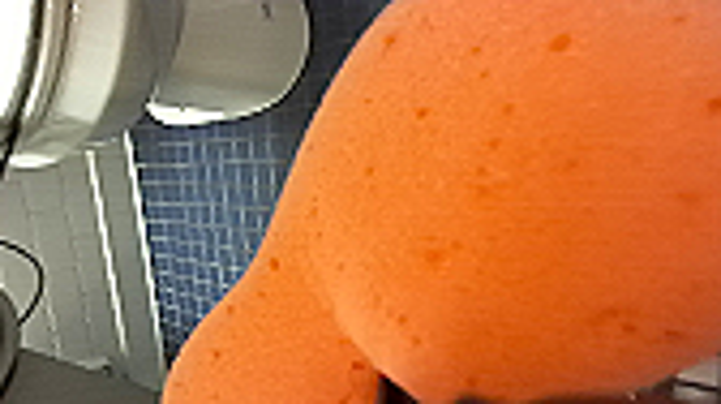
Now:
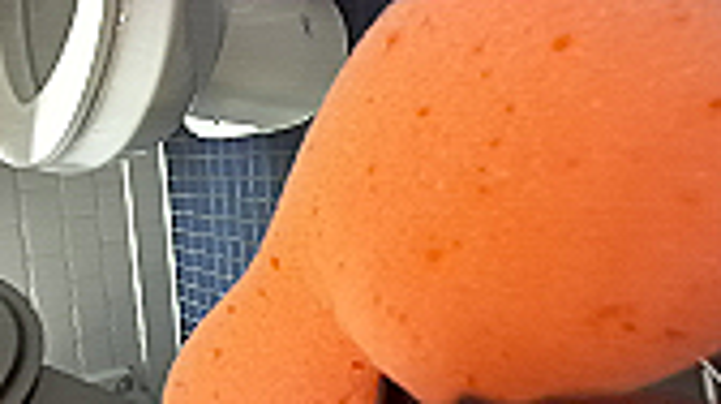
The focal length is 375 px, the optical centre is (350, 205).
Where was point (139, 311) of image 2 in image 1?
[114, 298]
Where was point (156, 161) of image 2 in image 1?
[122, 150]
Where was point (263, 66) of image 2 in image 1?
[226, 53]
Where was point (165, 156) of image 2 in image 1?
[131, 145]
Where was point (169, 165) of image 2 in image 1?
[137, 154]
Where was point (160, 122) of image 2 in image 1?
[123, 112]
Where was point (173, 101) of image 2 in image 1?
[135, 90]
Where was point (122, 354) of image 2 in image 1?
[100, 346]
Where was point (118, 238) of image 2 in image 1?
[88, 230]
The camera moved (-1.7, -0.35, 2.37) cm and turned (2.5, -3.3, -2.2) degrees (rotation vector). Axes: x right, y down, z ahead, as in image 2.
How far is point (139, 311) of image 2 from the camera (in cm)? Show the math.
In image 1: (114, 298)
Lens distortion: small
Corrected for the turn = (114, 298) rotated by (-2.5, 3.3, 2.2) degrees = (137, 304)
Parallax in y = 304 - 311 = -7 px, too small to triangulate
Estimated depth ~ 107.6 cm
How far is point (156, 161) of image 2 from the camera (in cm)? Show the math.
In image 1: (122, 150)
Lens distortion: small
Corrected for the turn = (122, 150) rotated by (-2.5, 3.3, 2.2) degrees = (154, 160)
Parallax in x = 154 - 156 = -2 px, too small to triangulate
Estimated depth ~ 110.8 cm
